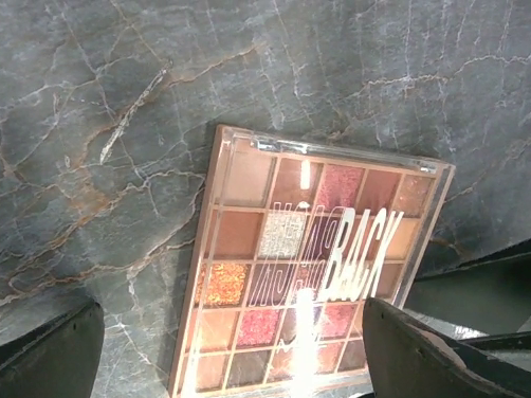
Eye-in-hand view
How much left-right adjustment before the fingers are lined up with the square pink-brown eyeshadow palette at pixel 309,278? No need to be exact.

Right: 3 centimeters.

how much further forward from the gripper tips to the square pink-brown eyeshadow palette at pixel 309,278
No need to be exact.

3 centimeters.

